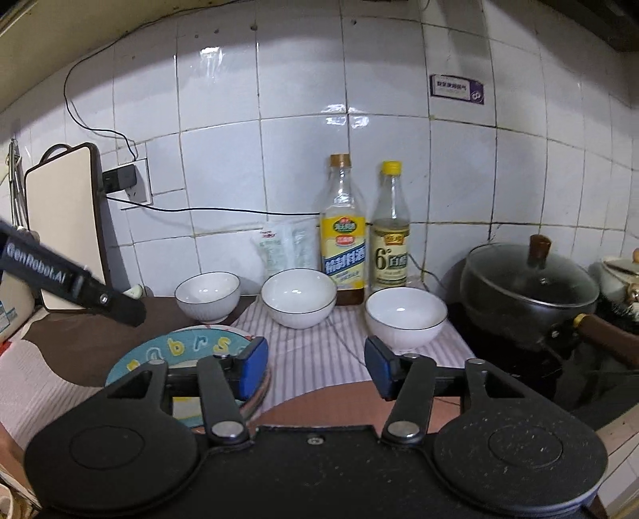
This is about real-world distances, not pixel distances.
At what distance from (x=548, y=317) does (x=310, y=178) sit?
448mm

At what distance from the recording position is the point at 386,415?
1.004ft

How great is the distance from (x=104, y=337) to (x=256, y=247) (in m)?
0.354

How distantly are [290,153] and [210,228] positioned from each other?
0.692ft

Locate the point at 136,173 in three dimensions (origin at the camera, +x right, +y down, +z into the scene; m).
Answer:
(-0.351, -0.199, 0.492)

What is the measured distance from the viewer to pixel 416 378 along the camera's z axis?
7.8 cm

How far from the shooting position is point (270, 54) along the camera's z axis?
0.417 meters

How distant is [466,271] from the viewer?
446 mm

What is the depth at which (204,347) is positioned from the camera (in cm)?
39.2

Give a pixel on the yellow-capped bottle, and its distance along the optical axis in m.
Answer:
(389, 239), 0.493 m

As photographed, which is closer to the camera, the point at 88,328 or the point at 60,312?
the point at 88,328

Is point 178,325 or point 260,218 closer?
point 178,325

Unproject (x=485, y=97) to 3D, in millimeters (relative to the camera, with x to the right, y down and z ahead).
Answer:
(347, -351, 441)

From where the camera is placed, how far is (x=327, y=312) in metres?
0.446

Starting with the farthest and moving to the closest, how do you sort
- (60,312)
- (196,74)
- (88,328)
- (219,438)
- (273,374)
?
(60,312) → (88,328) → (196,74) → (273,374) → (219,438)

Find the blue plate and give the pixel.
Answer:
(187, 351)

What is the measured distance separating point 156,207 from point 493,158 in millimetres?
693

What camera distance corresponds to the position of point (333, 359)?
407 mm

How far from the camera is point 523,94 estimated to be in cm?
42.7
